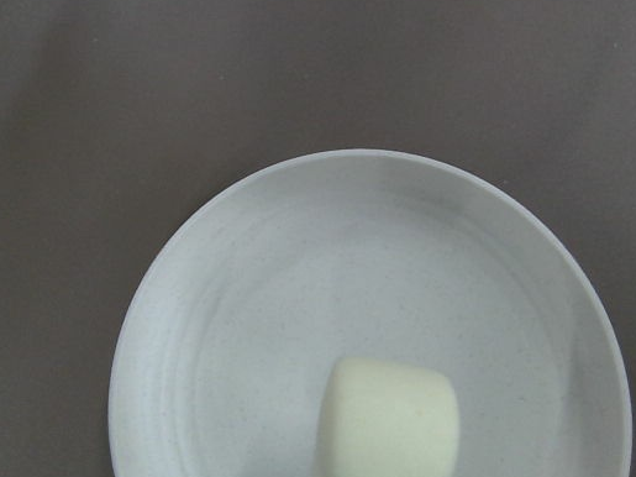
Is the spot at column 556, row 413 nearer the camera than the spot at column 292, row 135, or is it the reverse? Reply in plain English. -> Of the spot at column 556, row 413 and the spot at column 292, row 135, the shallower in depth is the spot at column 556, row 413.
How far from the camera would you say the spot at column 199, row 429 is? Reply in plain English. -> Seen from the camera, the spot at column 199, row 429 lies at a depth of 24.7cm.
Now find how far the spot at column 435, row 193 is from the spot at column 313, row 457. Reply in plain English. -> The estimated distance from the spot at column 435, row 193 to the spot at column 313, row 457 is 12.1cm.
Depth estimate for the spot at column 435, row 193, please. Reply in plain English. -> From where the picture was taken, the spot at column 435, row 193 is about 23.5cm away.
How far from the camera would you say the spot at column 313, row 457 is? Reply in plain English. -> The distance from the camera to the spot at column 313, row 457 comes out to 24.1cm.
